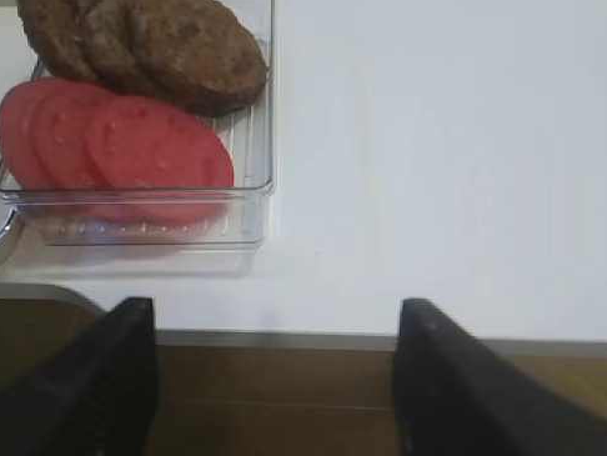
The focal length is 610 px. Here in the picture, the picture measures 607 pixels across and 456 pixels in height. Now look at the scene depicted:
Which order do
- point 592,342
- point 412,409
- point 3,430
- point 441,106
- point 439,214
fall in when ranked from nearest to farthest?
point 3,430 < point 412,409 < point 592,342 < point 439,214 < point 441,106

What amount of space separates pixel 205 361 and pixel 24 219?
2.915ft

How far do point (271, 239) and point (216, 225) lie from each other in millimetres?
30

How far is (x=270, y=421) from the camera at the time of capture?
108.7cm

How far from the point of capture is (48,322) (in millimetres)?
1186

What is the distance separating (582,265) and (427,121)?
0.397 feet

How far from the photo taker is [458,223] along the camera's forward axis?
33.3cm

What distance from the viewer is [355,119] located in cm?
37.6

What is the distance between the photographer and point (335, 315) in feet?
0.974

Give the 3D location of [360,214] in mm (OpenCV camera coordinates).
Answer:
(31, -8, 333)

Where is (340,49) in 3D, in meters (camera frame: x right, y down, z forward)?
(0.025, -0.122, 0.416)

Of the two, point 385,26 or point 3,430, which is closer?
point 3,430

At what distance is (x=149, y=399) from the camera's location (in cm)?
11.5

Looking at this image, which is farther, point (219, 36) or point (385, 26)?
point (385, 26)

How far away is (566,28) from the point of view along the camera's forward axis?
0.432 m

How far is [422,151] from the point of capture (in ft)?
1.186

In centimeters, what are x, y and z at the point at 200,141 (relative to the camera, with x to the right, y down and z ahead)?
(-5.5, -4.6, 32.3)

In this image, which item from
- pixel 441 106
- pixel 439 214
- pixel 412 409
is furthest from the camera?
pixel 441 106

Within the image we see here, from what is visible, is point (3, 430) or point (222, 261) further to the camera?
point (222, 261)

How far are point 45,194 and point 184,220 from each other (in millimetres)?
66

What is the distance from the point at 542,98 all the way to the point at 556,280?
0.441 feet

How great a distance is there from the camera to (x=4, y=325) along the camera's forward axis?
47.12 inches

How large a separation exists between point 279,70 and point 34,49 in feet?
0.492
